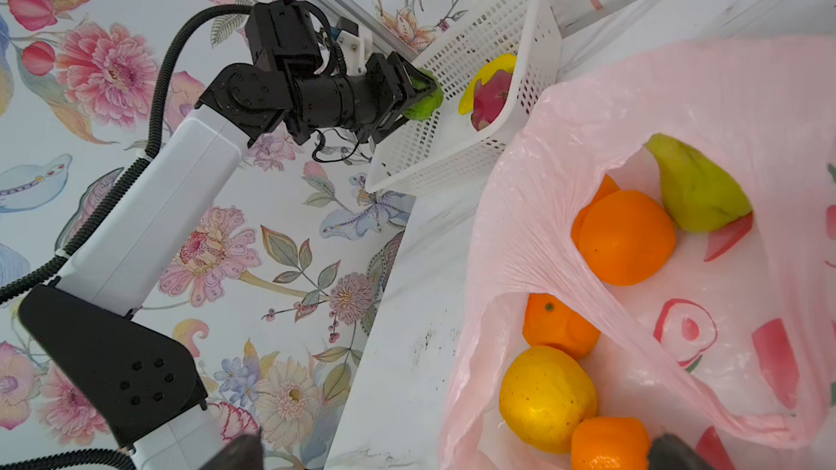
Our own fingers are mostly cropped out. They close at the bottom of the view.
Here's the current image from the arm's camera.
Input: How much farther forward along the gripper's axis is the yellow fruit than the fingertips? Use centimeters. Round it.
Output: 16 cm
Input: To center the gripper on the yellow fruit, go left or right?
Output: right
